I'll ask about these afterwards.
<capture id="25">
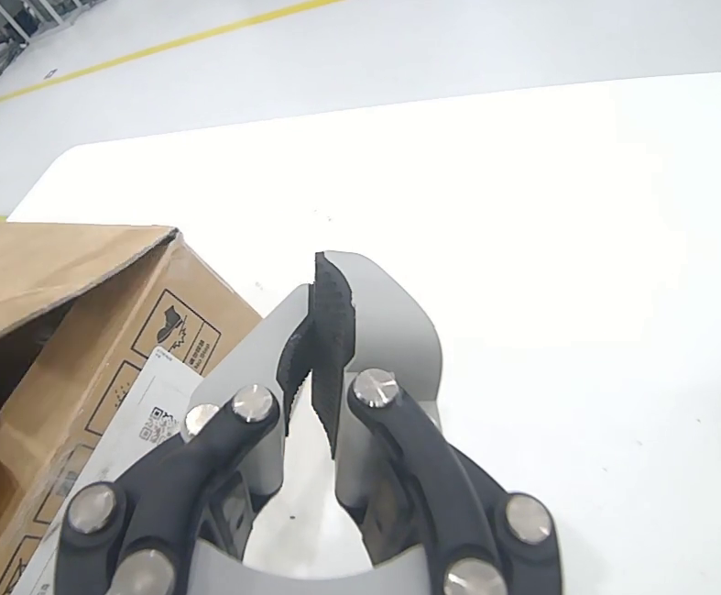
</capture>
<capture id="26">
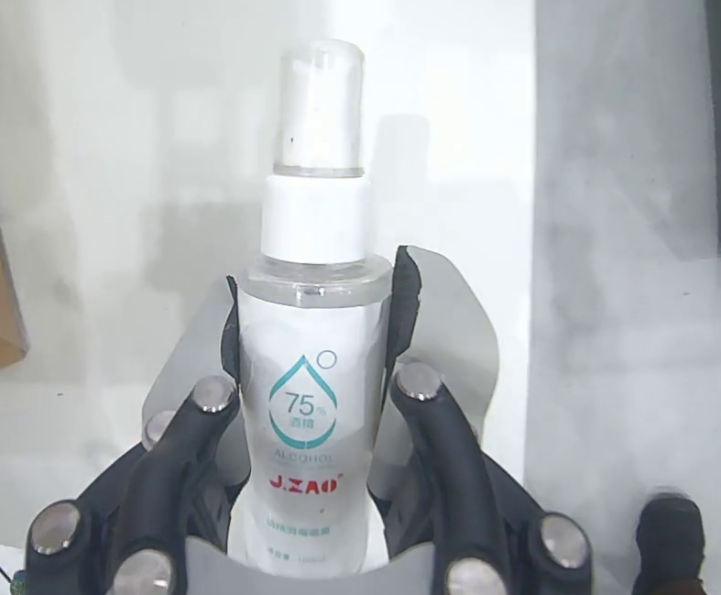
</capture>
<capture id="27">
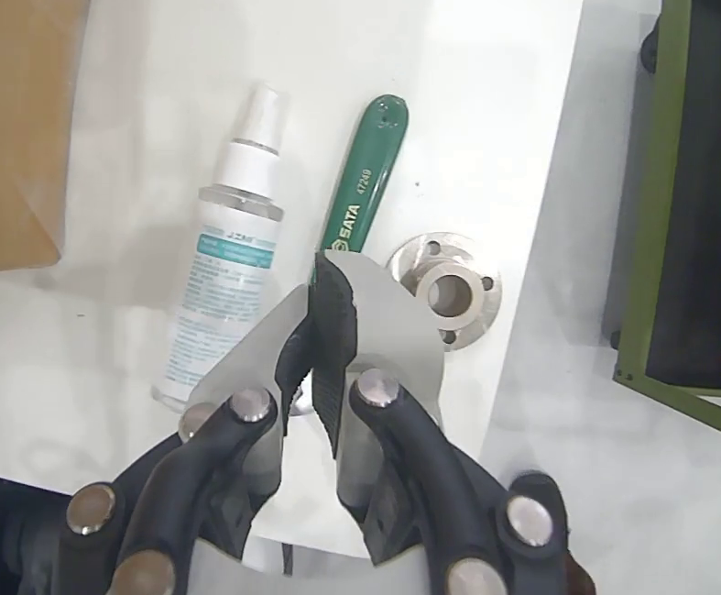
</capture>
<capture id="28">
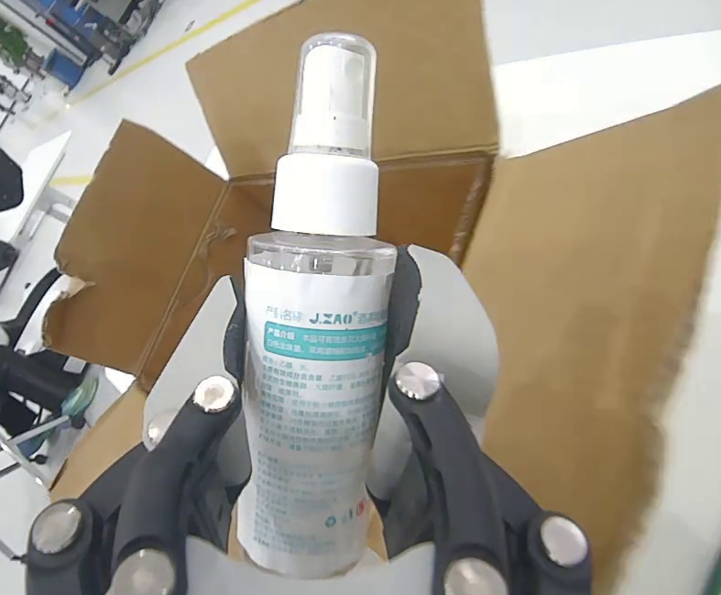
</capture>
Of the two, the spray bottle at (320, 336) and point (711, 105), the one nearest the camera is the spray bottle at (320, 336).
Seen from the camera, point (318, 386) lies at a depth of 10.3 centimetres.
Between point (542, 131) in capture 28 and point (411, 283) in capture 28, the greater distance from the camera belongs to point (542, 131) in capture 28.
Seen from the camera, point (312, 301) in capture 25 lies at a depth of 12.1 centimetres.
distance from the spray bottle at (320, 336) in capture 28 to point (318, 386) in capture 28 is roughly 1.2 centimetres
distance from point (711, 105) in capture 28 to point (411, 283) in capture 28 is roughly 13.6 centimetres
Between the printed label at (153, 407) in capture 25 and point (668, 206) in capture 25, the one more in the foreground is the printed label at (153, 407) in capture 25.
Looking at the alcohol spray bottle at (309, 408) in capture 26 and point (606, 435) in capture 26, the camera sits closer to the alcohol spray bottle at (309, 408) in capture 26.
